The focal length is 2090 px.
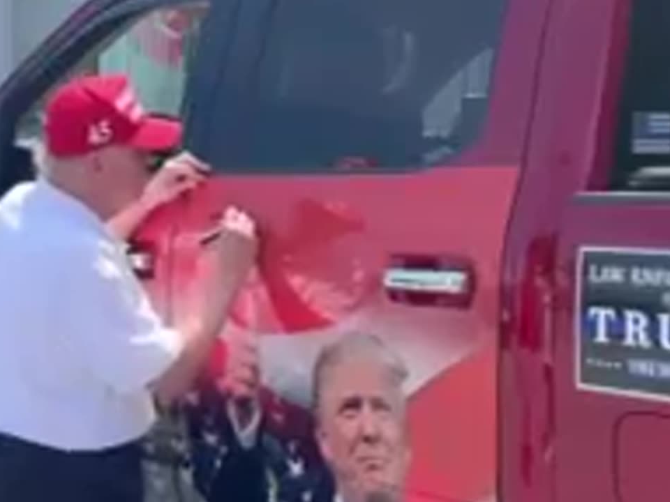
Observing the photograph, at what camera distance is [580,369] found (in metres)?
3.39

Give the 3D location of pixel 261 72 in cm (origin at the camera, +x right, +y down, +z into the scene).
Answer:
(-16, -39, 452)

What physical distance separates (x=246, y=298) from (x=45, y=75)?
4.82 feet

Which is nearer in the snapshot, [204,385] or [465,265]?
[465,265]

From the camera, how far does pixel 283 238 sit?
4.16 m

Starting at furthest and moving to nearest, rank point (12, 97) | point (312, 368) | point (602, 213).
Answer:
point (12, 97) → point (312, 368) → point (602, 213)

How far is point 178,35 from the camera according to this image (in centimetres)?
487

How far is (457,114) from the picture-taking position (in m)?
3.90

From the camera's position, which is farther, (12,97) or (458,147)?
(12,97)

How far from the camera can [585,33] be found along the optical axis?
3581 mm

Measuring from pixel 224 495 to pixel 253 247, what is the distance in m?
0.58

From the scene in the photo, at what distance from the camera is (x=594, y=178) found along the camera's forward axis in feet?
11.5

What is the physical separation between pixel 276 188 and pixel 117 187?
395 millimetres

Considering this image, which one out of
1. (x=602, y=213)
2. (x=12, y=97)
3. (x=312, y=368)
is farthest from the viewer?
(x=12, y=97)

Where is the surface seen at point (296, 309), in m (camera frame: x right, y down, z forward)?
(-0.08, 0.11, 4.10)

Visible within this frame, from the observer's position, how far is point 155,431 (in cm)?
460

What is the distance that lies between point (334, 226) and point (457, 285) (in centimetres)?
46

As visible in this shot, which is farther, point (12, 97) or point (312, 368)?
point (12, 97)

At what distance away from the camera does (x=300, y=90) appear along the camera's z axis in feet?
14.6

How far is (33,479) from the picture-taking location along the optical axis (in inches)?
156

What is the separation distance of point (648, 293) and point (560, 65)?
1.74 feet

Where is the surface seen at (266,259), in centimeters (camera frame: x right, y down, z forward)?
(-14, 2, 419)

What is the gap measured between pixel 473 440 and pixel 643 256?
53 centimetres
